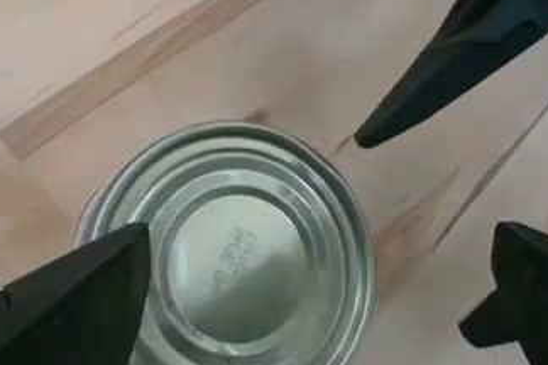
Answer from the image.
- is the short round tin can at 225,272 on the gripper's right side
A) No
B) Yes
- A
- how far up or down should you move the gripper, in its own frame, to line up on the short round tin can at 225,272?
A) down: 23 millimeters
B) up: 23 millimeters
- A
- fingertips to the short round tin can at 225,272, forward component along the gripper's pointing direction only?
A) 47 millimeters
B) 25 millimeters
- B
